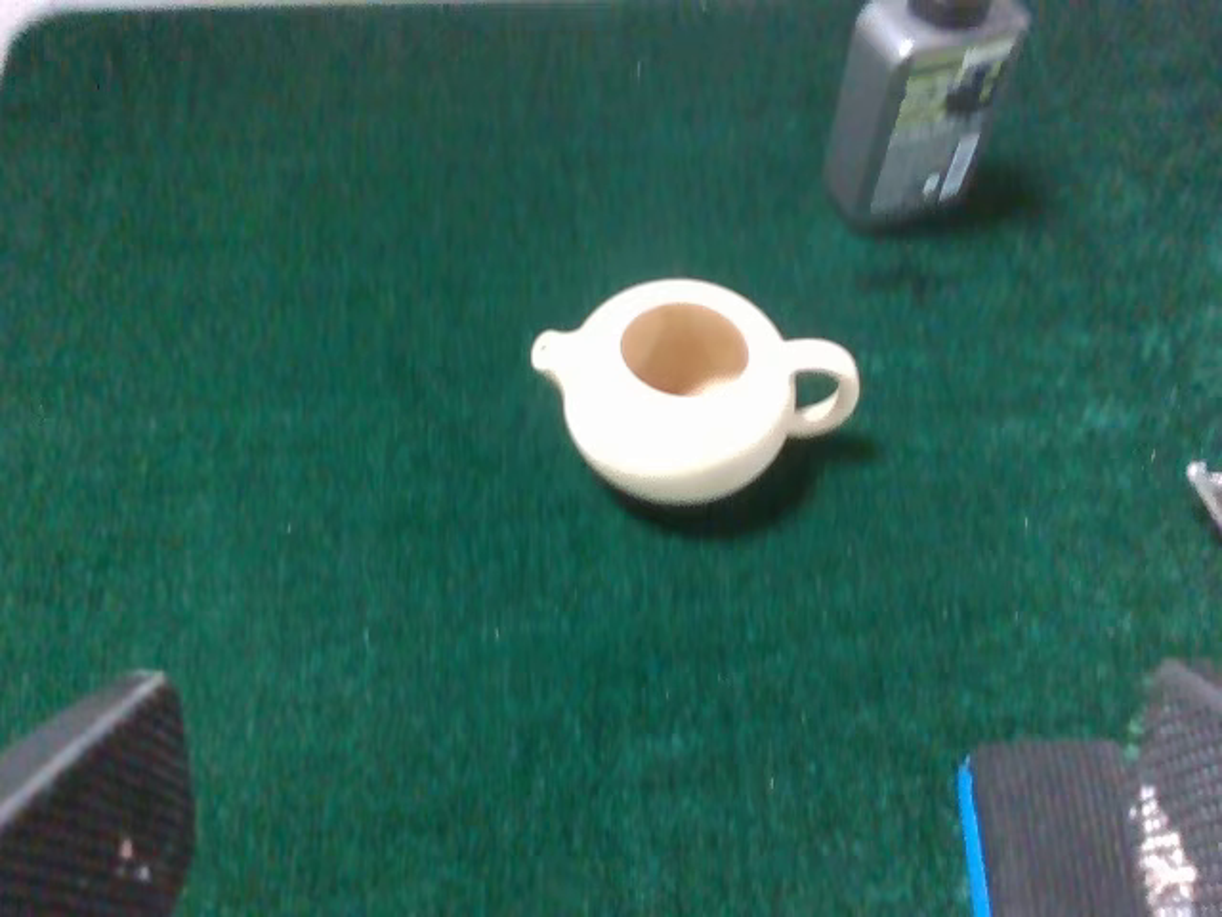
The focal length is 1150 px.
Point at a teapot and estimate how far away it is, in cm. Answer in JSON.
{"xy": [678, 394], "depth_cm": 44.2}
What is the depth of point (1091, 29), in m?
0.612
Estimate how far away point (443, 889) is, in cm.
35.2
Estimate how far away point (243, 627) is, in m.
0.403
